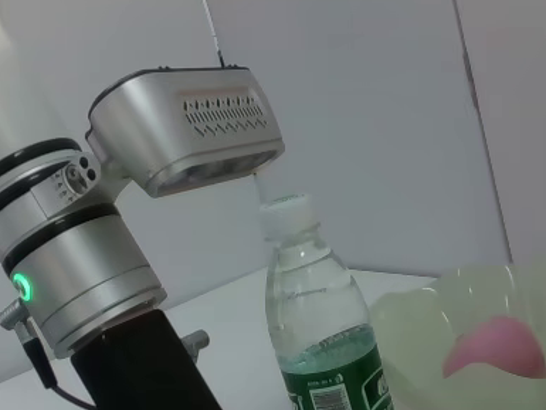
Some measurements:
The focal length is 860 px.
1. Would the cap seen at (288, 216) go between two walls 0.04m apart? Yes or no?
yes
